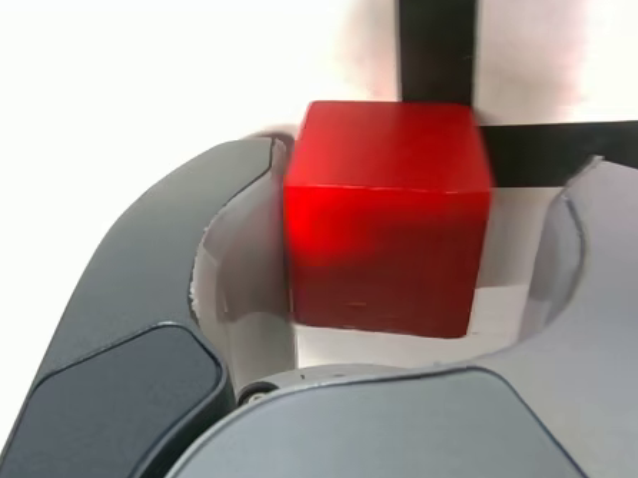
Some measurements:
Where along the depth axis is the red cube, counting from the camera?
1. 10.5 centimeters
2. 6.3 centimeters

1. 10.5 centimeters

Width of the red cube greater than 9 centimeters?
1. No
2. Yes

1. No

How long is it, the red cube?
1. 8.7 centimeters
2. 3.3 centimeters
3. 5.3 centimeters

3. 5.3 centimeters

